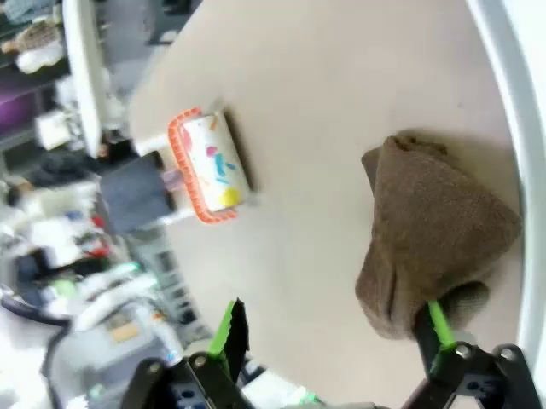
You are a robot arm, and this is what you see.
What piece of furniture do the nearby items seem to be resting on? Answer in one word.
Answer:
Table
Distance from the cloth seen at [436, 231] to pixel [494, 292]?
Answer:
9.2 cm.
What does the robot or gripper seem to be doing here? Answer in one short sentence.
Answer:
It seems to be handling a brown cloth with its green-tipped fingers.
I need to know which of pixel [469, 375] and the cloth seen at [436, 231] is farther from the camera.
Answer:
The cloth seen at [436, 231].
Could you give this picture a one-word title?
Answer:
Gripping
